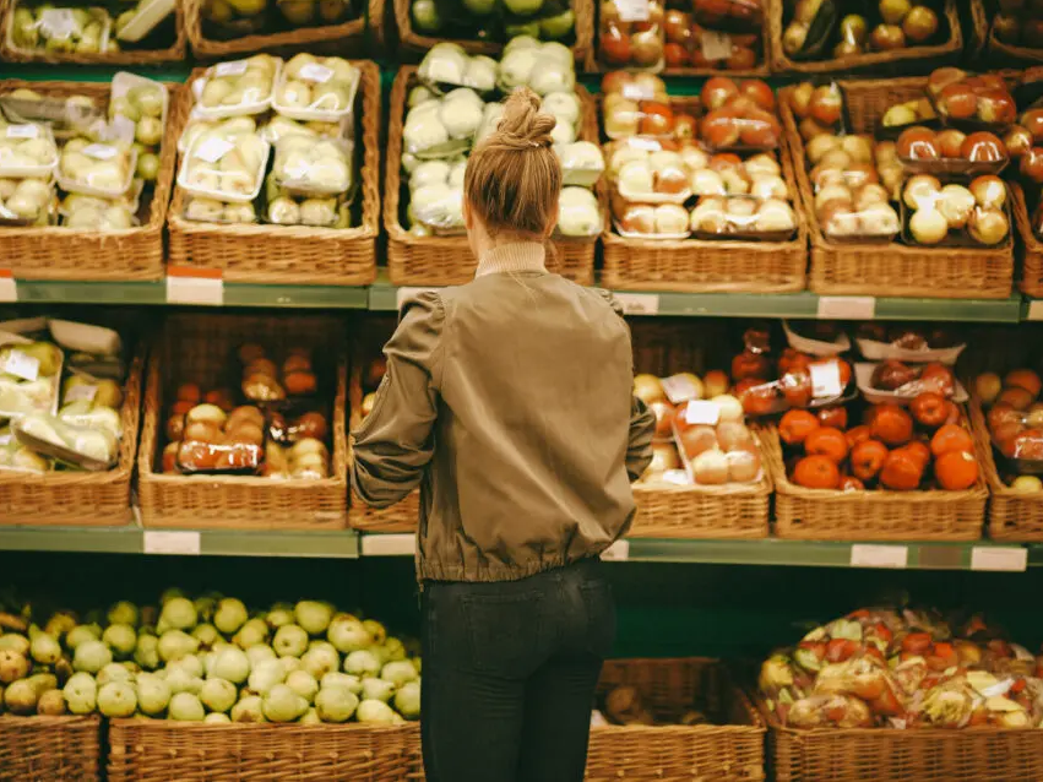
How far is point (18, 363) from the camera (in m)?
2.75
